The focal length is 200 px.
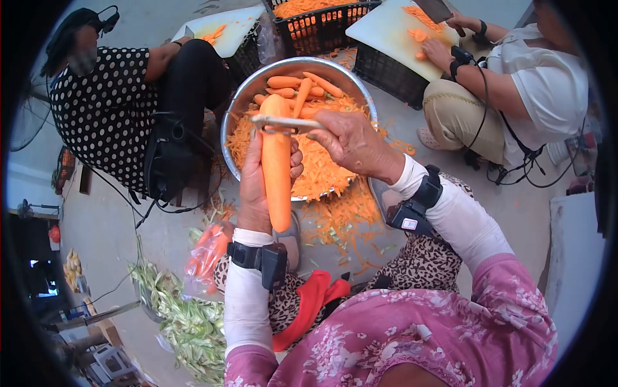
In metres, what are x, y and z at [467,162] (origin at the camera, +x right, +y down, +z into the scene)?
(0.745, -0.123, 0.710)

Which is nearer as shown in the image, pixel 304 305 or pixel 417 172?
pixel 417 172

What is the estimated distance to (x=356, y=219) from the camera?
0.712 meters

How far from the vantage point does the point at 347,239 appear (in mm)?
715

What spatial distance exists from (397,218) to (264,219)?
0.189m

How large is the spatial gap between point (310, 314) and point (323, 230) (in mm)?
399

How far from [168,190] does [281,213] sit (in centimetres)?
46.7

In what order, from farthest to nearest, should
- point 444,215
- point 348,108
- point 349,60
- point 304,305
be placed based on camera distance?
point 349,60
point 348,108
point 304,305
point 444,215

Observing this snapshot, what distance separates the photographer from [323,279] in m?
0.447

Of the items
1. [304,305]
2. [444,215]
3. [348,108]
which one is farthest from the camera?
[348,108]

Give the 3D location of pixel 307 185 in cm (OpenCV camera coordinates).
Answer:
(-0.7, -0.9, 60.0)

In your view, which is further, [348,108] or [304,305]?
[348,108]

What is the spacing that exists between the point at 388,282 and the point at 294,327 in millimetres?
242

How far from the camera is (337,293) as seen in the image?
1.414 ft

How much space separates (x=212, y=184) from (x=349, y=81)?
27.28 inches

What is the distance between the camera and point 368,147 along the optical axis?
232 mm

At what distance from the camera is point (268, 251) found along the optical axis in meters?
0.251

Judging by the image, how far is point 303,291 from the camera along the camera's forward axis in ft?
1.192

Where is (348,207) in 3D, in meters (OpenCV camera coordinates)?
(0.144, 0.071, 0.727)

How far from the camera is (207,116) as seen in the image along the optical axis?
85.4 centimetres

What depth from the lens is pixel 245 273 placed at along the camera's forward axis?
265mm

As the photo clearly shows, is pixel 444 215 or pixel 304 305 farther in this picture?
pixel 304 305

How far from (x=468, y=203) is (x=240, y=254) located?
0.344 meters
